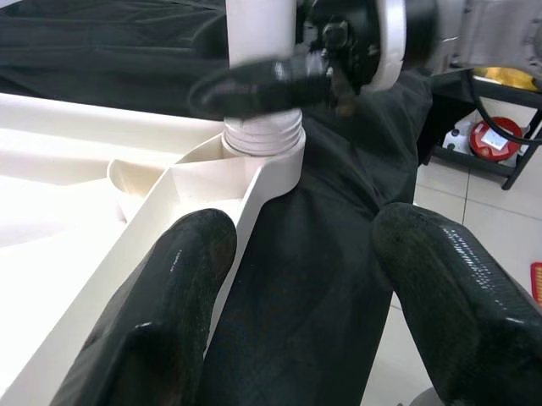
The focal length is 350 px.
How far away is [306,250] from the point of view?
0.223 m

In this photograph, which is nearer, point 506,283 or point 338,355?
point 506,283

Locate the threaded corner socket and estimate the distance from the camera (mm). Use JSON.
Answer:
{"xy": [263, 135], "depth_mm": 214}

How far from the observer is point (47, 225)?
20.3cm

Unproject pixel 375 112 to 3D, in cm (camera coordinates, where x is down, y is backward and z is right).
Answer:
(-8.5, -32.1, 9.4)

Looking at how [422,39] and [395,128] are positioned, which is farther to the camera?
[395,128]

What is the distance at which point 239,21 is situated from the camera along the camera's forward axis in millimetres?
169

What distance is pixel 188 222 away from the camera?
8.7 cm

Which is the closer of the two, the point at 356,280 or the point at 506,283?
the point at 506,283

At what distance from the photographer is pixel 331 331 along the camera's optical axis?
18.9 cm

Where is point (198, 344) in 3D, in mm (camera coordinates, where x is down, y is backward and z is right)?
(28, -68, -15)

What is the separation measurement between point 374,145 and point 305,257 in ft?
0.449

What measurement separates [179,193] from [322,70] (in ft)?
0.384

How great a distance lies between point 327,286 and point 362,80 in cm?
11.9

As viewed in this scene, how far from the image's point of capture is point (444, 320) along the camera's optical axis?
0.216 feet

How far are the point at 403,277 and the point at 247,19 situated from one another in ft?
0.472

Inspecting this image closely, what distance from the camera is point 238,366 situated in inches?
6.54

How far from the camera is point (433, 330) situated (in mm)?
70
